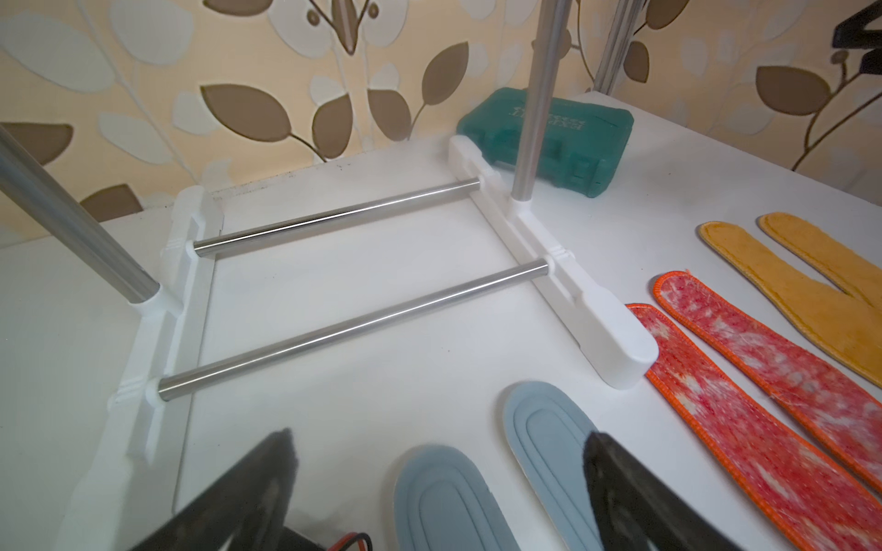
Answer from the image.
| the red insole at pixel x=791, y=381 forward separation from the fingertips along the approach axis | 5 in |
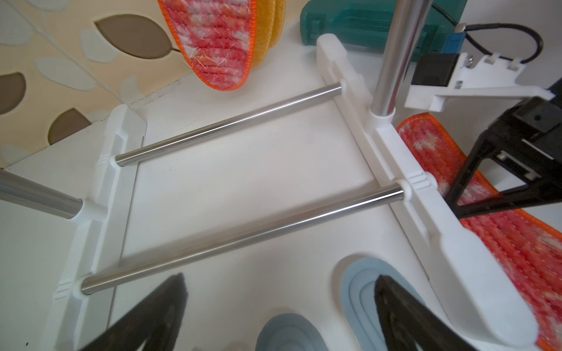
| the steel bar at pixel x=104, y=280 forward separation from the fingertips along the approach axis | 3 in |
